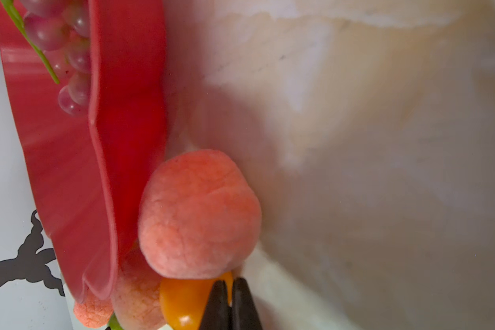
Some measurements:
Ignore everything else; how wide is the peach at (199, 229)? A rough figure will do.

about 39 millimeters

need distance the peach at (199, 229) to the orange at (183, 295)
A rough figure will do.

about 45 millimeters

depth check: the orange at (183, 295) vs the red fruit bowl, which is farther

the orange

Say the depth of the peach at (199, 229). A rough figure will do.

about 79 millimeters

